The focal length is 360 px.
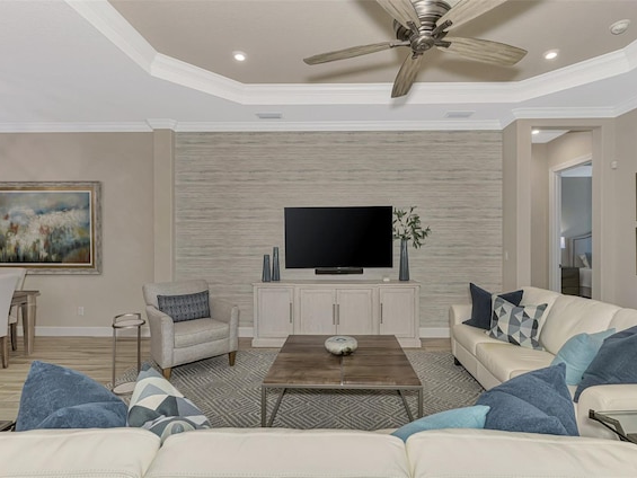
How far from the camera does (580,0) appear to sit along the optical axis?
2.52m

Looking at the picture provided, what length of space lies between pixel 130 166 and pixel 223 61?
2274 millimetres

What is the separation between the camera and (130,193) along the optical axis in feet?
16.2

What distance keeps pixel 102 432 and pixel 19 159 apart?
5.68m

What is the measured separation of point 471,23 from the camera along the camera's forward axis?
2793 millimetres

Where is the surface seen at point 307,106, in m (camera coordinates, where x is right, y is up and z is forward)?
(-0.13, 1.52, 4.16)

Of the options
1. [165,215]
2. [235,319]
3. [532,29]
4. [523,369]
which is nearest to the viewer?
[523,369]

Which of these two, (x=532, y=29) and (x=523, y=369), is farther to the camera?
(x=532, y=29)

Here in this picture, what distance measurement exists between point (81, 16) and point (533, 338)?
398 cm

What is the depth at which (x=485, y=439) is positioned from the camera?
2.53 feet

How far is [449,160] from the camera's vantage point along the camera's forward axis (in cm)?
476

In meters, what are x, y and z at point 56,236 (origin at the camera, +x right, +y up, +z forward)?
(-3.47, 0.04, 4.95)

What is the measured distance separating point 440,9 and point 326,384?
7.49 ft

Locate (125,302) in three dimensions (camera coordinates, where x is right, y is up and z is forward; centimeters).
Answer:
(-256, -85, 493)

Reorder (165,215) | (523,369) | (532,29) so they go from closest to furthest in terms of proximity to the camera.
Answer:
1. (523,369)
2. (532,29)
3. (165,215)

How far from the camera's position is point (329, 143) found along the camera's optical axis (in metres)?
4.83

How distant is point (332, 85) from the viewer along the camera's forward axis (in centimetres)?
395

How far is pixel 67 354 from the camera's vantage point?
4.23 m

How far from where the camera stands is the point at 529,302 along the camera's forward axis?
125 inches

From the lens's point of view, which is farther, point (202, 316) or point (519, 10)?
point (202, 316)

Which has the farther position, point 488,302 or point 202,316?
point 202,316

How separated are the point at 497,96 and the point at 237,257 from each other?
12.2ft

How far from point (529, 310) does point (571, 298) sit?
0.33 m
